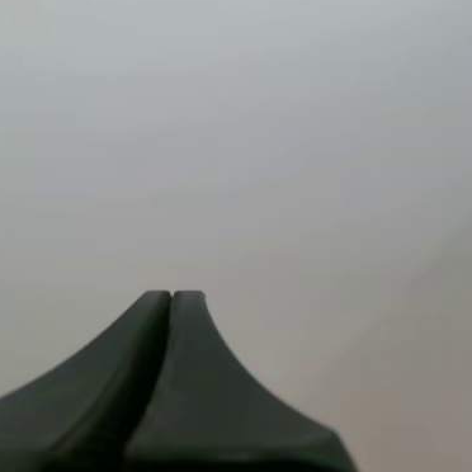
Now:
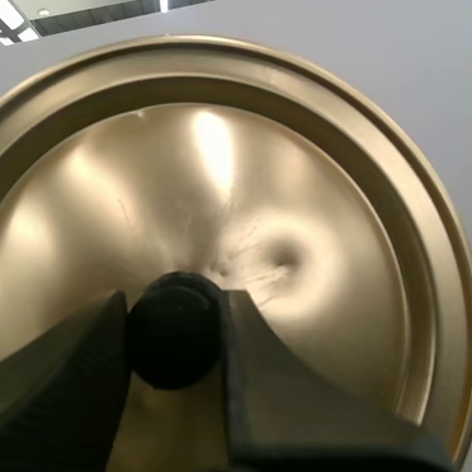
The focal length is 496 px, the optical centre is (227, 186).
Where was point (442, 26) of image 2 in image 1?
out of view
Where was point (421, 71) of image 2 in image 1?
out of view
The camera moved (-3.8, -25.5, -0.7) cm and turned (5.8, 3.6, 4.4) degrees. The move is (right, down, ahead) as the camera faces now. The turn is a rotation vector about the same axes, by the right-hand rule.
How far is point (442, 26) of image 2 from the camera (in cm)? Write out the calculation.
Match in image 1: out of view, so can't triangulate
Estimated depth: about 44.5 cm
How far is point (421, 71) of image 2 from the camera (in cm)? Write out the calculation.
Match in image 1: out of view, so can't triangulate
Estimated depth: about 44.2 cm
